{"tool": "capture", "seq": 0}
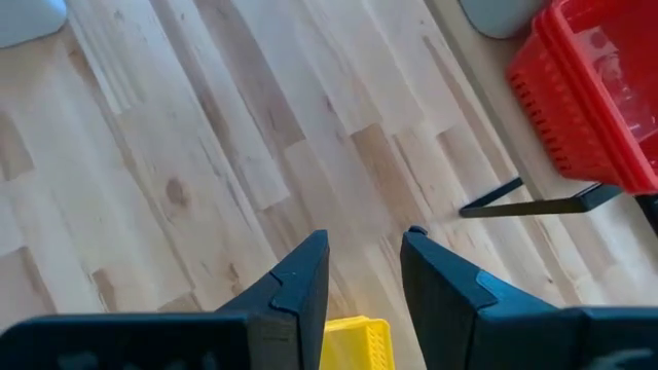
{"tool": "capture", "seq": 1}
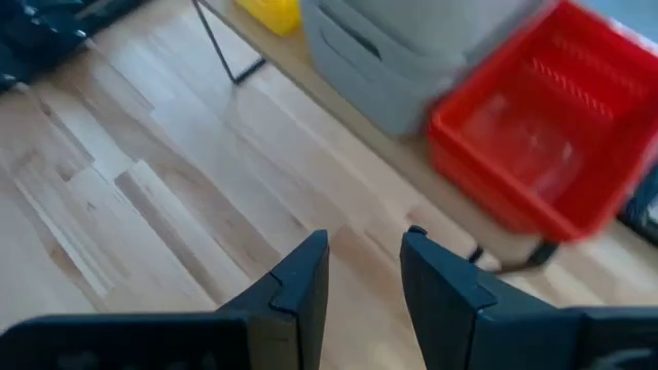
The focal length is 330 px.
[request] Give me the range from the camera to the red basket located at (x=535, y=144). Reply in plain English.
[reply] The red basket located at (x=535, y=144) has a depth from the camera of 27.8 centimeters.
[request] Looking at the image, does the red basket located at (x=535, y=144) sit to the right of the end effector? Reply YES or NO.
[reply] YES.
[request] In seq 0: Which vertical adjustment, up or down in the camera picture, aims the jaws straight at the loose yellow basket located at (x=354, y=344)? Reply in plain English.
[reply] Seen from the hand camera, aiming at the loose yellow basket located at (x=354, y=344) calls for a shift down.
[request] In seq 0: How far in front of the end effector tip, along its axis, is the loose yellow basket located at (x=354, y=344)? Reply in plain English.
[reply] Along the tool axis, the loose yellow basket located at (x=354, y=344) sits beyond the tool tip by 16.0 centimeters.
